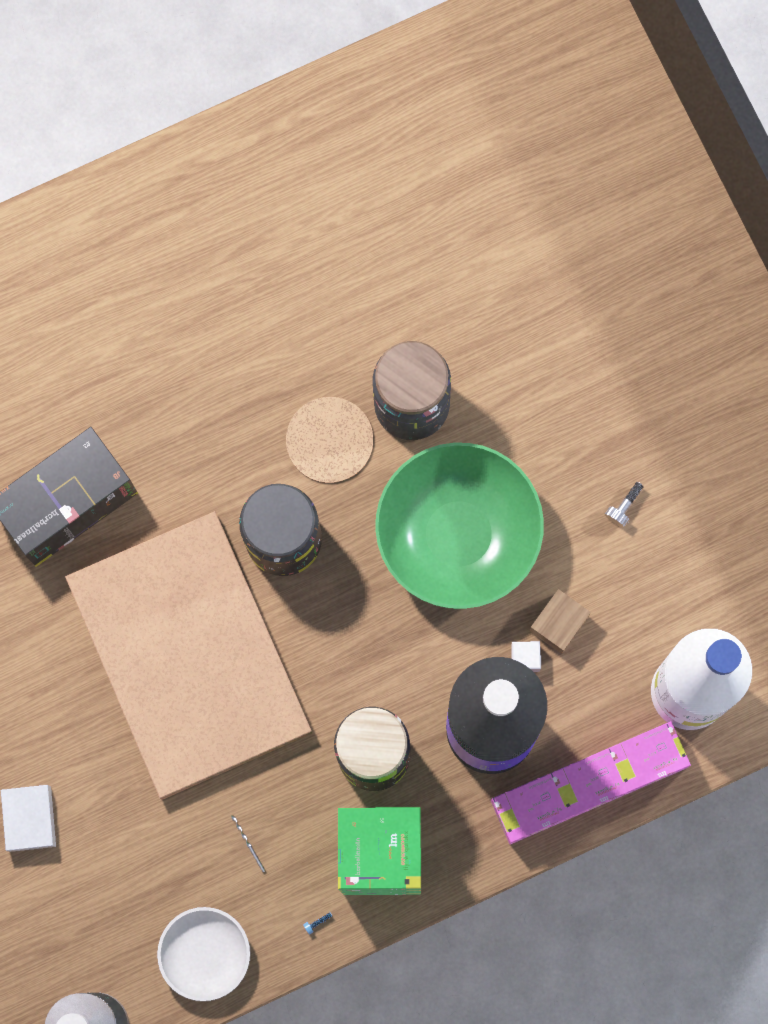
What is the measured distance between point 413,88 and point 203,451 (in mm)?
430

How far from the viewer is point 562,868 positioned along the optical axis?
3343mm

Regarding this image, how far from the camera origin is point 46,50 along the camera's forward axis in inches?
138.96

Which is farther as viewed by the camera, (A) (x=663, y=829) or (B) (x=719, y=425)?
(A) (x=663, y=829)

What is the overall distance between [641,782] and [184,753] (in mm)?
441

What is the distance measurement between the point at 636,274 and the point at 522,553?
1.022 feet

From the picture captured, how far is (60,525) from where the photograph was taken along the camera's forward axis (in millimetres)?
2590

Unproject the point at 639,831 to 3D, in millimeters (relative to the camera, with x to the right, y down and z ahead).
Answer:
(318, 398, 3349)

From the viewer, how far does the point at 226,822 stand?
261.6cm

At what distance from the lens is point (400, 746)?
2483 millimetres

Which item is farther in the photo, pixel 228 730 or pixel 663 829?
pixel 663 829

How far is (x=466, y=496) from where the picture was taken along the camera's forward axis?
266.2cm

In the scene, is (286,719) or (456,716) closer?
(456,716)

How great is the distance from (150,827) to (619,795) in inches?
17.93

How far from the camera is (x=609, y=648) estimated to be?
264.0 centimetres

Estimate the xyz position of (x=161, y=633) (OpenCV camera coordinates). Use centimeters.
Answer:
(-21.7, 11.8, 262.5)

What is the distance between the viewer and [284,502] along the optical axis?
254.9 centimetres
